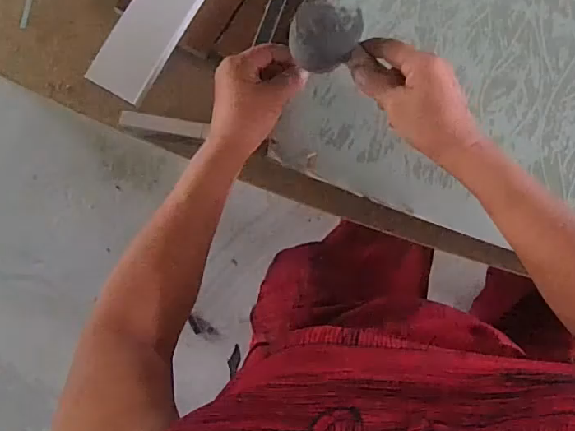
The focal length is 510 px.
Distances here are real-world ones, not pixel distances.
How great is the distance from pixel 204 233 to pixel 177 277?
4.8cm

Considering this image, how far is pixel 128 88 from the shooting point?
1.639 ft

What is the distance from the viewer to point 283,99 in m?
0.460

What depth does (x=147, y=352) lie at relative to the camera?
35.2 cm

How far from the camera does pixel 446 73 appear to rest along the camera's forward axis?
0.364 meters

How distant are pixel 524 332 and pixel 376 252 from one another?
25.5cm

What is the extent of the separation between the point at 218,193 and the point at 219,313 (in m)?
0.669

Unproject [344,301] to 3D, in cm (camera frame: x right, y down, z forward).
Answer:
(5.6, 8.9, 51.4)

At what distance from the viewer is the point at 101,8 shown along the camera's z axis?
54.2 centimetres

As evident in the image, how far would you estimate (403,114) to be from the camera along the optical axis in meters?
0.368

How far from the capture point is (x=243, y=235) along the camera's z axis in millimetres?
1125

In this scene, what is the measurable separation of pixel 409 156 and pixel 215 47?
24.2cm

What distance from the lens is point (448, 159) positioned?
36.0 centimetres

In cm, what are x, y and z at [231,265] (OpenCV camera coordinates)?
(-12.1, 11.1, 108.9)

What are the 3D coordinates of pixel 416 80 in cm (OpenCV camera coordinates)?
(9.8, -10.1, 36.5)

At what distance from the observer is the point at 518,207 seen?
1.130 ft
